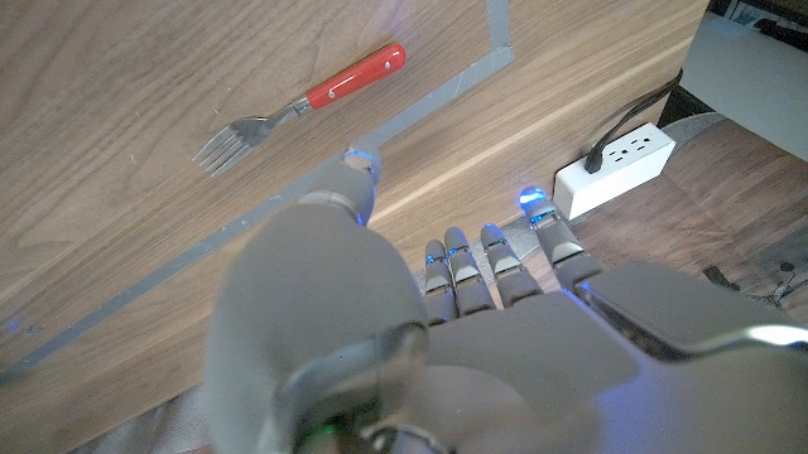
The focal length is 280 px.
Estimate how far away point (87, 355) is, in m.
0.410
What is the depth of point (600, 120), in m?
0.364
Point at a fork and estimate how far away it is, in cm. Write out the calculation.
Pixel: (245, 133)
Edge pixels: (200, 163), (401, 46)
Apparent size = √((401 - 200)² + (163 - 46)²) = 233 px
Actual size ≈ 19.8 cm
Depth = focal length × actual size / apparent size = 280 × 19.8 / 233 = 23.8 cm
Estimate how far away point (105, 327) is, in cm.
37.6
